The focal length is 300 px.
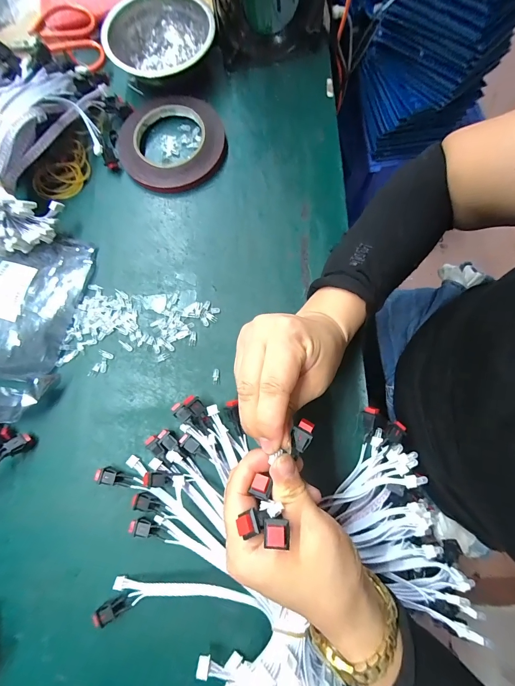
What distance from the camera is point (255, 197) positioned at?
1.120ft

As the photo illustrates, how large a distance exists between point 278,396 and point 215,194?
26.7 cm

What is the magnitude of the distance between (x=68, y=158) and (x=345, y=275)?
35.2 cm

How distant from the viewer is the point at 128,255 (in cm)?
33.2

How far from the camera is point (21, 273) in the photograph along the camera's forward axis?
0.318 meters

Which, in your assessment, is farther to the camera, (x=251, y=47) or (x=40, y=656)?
(x=251, y=47)

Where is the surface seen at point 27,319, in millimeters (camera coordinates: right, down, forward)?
(-234, -24, 310)

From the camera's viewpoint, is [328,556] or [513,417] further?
[513,417]

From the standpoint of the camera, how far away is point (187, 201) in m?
0.346

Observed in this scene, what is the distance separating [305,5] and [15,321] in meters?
0.468

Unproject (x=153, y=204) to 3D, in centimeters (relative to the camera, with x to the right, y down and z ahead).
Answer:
(-11.9, -15.9, 34.8)

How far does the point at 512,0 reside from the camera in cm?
45.1

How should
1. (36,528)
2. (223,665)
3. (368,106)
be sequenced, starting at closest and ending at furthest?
(223,665) → (36,528) → (368,106)

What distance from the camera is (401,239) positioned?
28.0 cm

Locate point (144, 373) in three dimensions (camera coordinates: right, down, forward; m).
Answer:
(-0.112, 0.031, 0.303)

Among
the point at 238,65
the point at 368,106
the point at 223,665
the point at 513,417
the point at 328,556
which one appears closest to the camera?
the point at 328,556

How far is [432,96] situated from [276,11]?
40.6 centimetres

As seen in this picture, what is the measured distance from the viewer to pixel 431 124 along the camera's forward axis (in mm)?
630

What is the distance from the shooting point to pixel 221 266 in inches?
12.77

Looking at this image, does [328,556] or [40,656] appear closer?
[328,556]

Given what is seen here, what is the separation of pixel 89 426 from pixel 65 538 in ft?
0.321

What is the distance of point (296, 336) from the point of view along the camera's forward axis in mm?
192

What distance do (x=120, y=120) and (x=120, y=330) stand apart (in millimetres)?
263
